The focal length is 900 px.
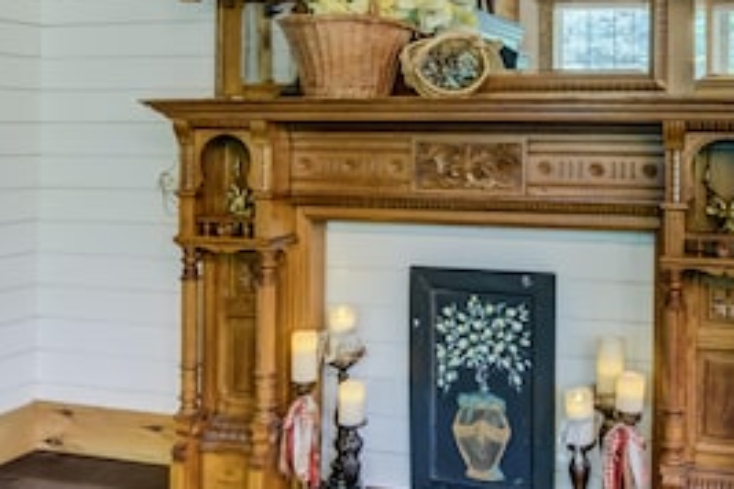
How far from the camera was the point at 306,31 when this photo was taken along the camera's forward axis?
2633 mm

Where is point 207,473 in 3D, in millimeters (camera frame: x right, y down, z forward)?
(-477, 703, 3045)

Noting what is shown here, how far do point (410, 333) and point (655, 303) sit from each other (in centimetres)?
79

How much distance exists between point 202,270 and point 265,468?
2.12ft

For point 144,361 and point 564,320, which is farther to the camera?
point 144,361

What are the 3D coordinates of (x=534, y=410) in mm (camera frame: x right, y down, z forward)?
(516, 496, 2754)

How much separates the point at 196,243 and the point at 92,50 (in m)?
0.92

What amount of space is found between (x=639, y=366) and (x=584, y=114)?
81 cm

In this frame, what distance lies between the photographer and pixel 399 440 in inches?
117

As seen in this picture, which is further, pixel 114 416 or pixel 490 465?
pixel 114 416

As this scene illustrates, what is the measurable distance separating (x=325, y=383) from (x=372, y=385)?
0.53 ft

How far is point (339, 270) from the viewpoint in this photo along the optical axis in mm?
3042

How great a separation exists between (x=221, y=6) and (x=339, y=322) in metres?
1.12

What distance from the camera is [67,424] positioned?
11.6 ft

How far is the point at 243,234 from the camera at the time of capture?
9.52ft

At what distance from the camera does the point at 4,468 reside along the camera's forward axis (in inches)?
134

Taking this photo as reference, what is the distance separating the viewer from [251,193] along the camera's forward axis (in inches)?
114

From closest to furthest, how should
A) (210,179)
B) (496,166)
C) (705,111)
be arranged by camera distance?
1. (705,111)
2. (496,166)
3. (210,179)

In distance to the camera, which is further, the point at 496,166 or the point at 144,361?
the point at 144,361

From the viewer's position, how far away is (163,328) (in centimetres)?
333

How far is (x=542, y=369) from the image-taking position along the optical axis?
8.96 ft

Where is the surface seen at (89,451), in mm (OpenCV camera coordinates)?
(-951, 711, 3486)

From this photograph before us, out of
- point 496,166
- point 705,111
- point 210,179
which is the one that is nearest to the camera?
point 705,111
